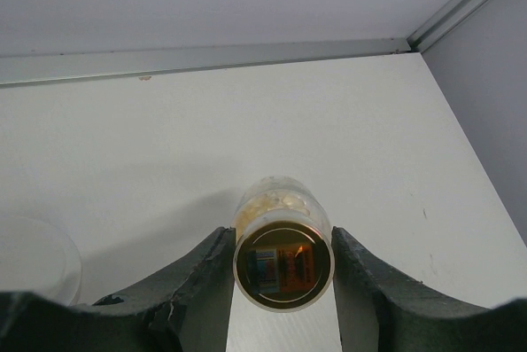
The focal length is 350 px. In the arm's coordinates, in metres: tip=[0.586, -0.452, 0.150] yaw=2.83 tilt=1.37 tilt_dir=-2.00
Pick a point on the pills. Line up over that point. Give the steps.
Pills: pixel (270, 202)
Going straight down, the gripper lands at: (284, 234)
Offset right in the image ≈ -0.010 m
Offset up in the image ≈ 0.009 m
Image right, in the arm's axes = (cos(yaw), sin(yaw)) = (cos(2.83), sin(2.83)) = (-0.952, 0.307)
Image up, in the arm's axes = (-sin(yaw), cos(yaw)) = (-0.307, -0.952)
Move = offset right × image right + offset up × image up = -0.010 × (-0.952, 0.307) + 0.009 × (-0.307, -0.952) = (0.007, -0.012) m
Goal = tip + move = (0.586, -0.452) + (0.007, -0.012) = (0.593, -0.464) m
Distance to move = √(0.007² + (-0.012)²) = 0.014 m
Lined up before moving (within 0.02 m)? 0.014 < 0.02, so yes
